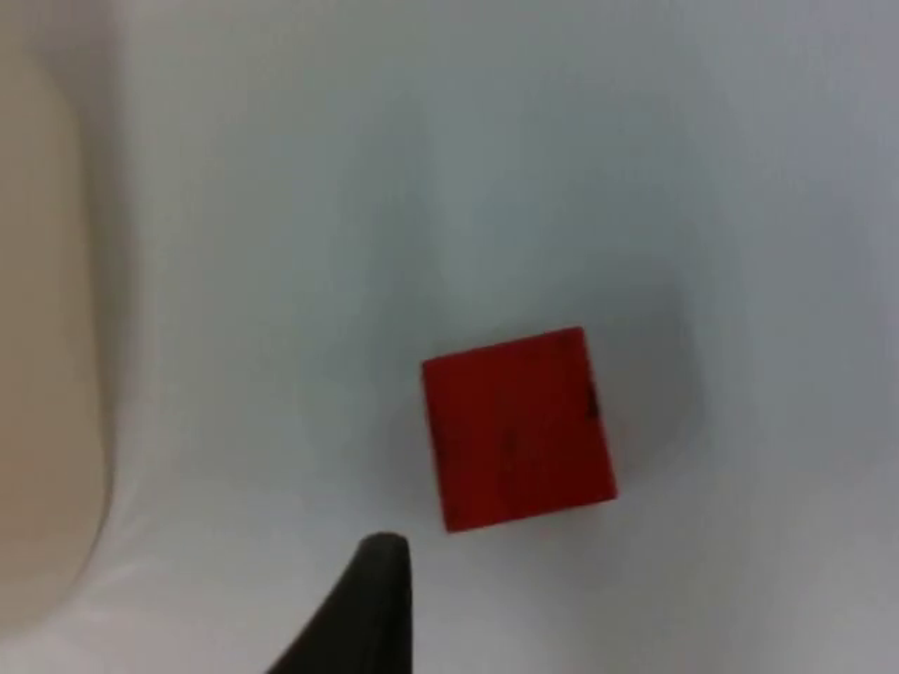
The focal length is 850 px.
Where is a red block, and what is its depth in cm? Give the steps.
Location: (519, 428)
Edge pixels: (496, 344), (532, 516)
Apparent size = √((532 - 496)² + (516 - 344)²) = 176 px
Real size ≈ 4.8 cm
Distance = focal length × real size / apparent size = 850 × 4.8 / 176 = 23.2 cm
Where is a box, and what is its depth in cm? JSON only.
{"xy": [49, 353], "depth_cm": 27.4}
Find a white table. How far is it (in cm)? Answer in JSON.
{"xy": [423, 169], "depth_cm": 31.0}
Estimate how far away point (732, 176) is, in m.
0.297
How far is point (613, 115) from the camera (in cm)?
30.7
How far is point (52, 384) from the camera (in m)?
0.270
